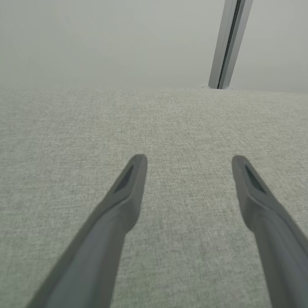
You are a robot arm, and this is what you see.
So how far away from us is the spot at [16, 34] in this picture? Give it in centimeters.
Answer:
Roughly 52.4 centimeters.
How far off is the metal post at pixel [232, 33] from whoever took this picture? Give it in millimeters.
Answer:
543 millimeters from the camera.
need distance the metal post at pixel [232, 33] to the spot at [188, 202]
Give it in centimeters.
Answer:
I get 55.0 centimeters.
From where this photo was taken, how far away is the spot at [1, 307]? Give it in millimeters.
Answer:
About 109 millimeters.
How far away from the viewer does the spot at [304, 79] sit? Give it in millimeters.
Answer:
Around 616 millimeters.
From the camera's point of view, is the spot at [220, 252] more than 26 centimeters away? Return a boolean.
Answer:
false
